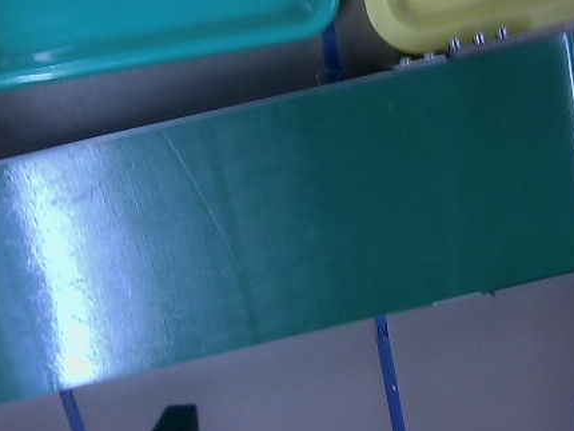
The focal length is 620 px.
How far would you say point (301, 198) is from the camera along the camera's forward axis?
14.74 inches

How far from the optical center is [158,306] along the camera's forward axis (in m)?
0.394

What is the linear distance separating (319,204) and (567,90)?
0.534ft

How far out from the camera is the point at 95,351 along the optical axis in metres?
0.402

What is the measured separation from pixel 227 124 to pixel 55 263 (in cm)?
13.5

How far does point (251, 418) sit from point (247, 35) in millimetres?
292

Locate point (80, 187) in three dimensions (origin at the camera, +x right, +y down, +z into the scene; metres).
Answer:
(-0.121, -0.017, 0.376)

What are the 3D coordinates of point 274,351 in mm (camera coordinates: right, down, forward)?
(-9, 104, 480)

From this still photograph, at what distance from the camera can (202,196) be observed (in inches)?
14.79

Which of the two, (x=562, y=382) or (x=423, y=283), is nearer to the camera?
(x=423, y=283)

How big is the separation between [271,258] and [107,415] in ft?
0.696

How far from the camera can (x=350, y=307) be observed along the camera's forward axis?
391 mm

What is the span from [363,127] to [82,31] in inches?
7.85

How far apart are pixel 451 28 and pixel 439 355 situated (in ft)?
0.813

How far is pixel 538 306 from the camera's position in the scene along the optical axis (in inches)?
18.45

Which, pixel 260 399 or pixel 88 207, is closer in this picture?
pixel 88 207

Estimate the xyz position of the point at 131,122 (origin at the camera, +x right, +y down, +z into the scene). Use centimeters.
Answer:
(-10.6, -6.4, 43.4)

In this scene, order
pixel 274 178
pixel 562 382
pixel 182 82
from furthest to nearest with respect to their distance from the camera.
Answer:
pixel 562 382, pixel 182 82, pixel 274 178

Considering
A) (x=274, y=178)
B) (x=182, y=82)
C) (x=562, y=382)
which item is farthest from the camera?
(x=562, y=382)

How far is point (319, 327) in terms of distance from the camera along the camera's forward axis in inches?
15.60

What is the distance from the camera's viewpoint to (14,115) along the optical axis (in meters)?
0.433

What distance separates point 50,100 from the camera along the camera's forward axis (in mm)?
430
